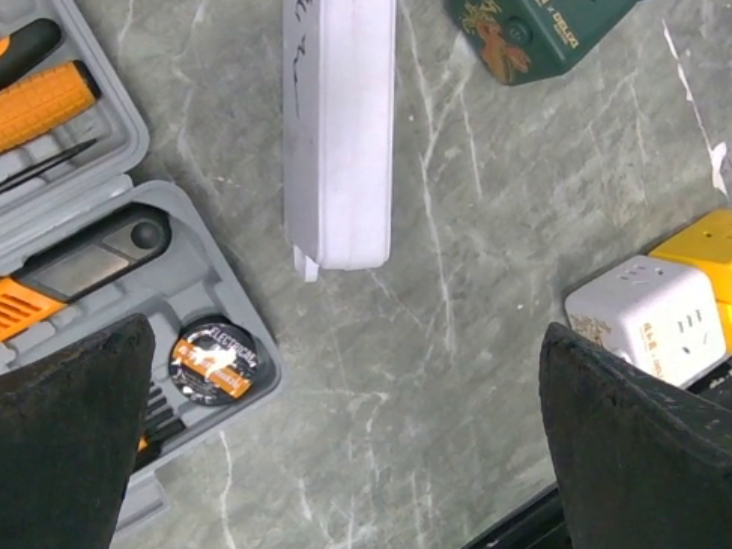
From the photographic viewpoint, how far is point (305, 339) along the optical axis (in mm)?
348

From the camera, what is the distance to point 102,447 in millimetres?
121

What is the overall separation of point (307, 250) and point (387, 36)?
93 mm

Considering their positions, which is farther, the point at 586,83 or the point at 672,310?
the point at 586,83

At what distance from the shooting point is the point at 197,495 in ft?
1.159

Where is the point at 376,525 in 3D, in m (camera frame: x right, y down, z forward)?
(0.006, 0.148, 0.386)

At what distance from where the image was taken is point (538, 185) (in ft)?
1.188

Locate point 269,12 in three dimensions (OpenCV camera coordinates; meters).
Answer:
(-0.046, -0.125, 0.306)

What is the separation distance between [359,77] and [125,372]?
15.4cm

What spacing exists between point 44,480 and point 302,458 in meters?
0.273

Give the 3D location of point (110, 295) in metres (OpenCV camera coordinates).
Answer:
(-0.121, 0.010, 0.310)

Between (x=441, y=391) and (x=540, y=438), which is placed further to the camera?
(x=540, y=438)

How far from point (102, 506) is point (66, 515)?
0.015 m

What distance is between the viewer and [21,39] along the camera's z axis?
264mm

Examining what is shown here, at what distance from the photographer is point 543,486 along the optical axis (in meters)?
0.411

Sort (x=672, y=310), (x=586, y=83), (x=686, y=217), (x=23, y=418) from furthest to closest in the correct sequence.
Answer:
(x=686, y=217) → (x=586, y=83) → (x=672, y=310) → (x=23, y=418)

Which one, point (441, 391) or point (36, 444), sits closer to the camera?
point (36, 444)

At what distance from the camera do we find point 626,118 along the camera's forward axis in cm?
36.6

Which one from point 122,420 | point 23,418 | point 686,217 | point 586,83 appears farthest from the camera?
point 686,217

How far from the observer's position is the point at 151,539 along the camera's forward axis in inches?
13.89

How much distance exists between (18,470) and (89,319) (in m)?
0.231

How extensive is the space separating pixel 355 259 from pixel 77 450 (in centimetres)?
16.1

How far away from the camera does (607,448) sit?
0.106 meters
